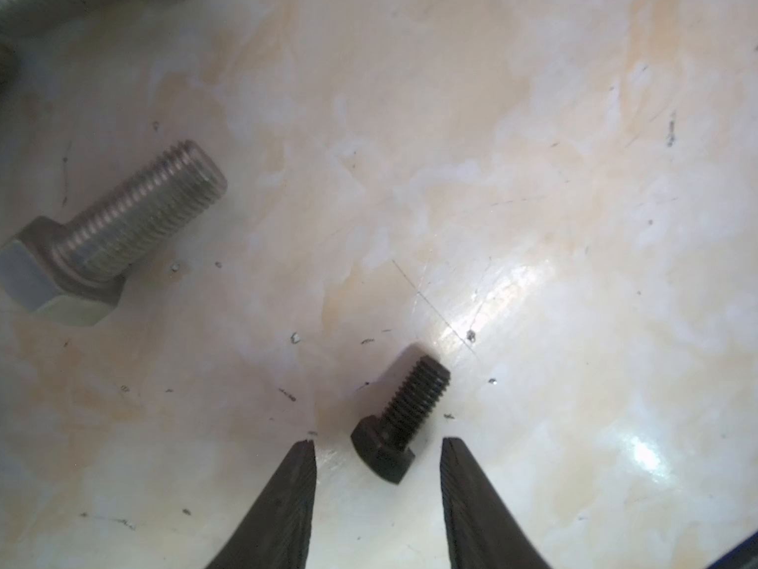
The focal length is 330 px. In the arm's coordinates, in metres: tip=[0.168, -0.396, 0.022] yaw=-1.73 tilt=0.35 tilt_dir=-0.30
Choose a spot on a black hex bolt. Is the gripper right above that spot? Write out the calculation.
Black hex bolt: at (381, 437)
Spot straight below the gripper: (370, 454)
Error right in the picture ≈ 0.003 m
Error up in the picture ≈ 0.004 m
Picture right, in the arm's axes = (cos(yaw), sin(yaw)) = (cos(-1.73), sin(-1.73)) = (-0.159, -0.987)
Picture up, in the arm's axes = (-sin(yaw), cos(yaw)) = (0.987, -0.159)
Move = error right × picture right + error up × picture up = 0.003 × (-0.159, -0.987) + 0.004 × (0.987, -0.159) = (0.003, -0.004) m
Goal = tip + move = (0.168, -0.396) + (0.003, -0.004) = (0.171, -0.400) m
Length of the move = √(0.003² + (-0.004)²) = 0.005 m
Lined up (within 0.02 m)? 0.005 < 0.02, so yes
